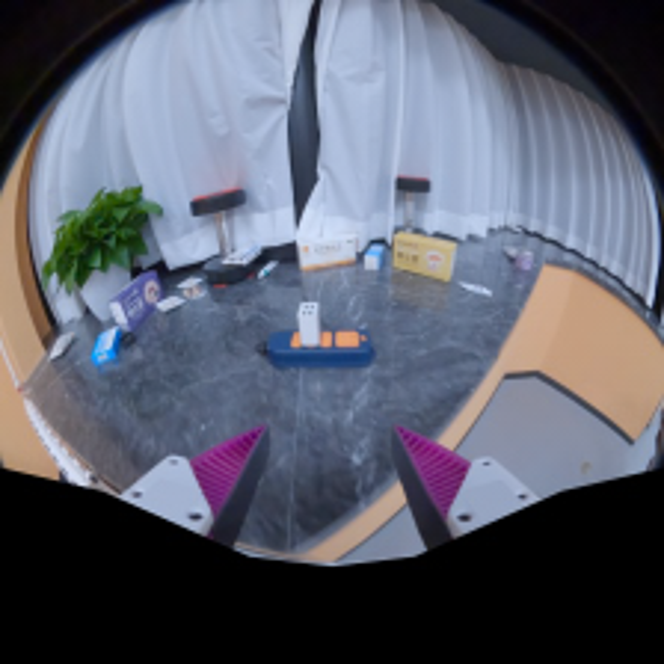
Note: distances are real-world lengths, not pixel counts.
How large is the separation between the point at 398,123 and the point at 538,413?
1.712 m

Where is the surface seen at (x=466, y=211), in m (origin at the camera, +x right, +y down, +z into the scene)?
(0.573, -0.507, 0.912)

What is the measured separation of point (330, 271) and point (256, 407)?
492mm

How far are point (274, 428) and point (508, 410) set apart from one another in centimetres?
151.4

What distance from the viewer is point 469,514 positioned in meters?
0.061

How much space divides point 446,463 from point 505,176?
1.776 m

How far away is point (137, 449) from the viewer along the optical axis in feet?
0.868

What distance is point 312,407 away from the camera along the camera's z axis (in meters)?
0.344

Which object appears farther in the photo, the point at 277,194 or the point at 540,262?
the point at 540,262

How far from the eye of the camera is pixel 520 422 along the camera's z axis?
45.55 inches

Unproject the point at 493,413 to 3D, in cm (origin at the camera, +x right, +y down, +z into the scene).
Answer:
(94.5, 48.4, 125.0)

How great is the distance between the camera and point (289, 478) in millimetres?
256

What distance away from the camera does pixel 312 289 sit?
646mm

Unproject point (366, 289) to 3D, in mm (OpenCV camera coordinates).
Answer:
(83, -104, 631)

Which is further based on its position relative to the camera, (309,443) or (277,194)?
(277,194)

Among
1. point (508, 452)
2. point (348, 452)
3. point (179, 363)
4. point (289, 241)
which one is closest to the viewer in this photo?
point (348, 452)

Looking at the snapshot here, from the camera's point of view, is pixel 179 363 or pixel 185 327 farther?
pixel 185 327

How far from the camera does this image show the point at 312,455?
28.2 cm

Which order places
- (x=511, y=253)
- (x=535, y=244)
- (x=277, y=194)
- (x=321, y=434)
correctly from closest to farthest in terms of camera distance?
(x=321, y=434), (x=277, y=194), (x=511, y=253), (x=535, y=244)

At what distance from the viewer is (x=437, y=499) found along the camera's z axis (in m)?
0.077

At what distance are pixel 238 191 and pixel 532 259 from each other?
1022 millimetres

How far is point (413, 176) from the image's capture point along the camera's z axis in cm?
83.0

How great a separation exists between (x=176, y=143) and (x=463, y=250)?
3.518ft
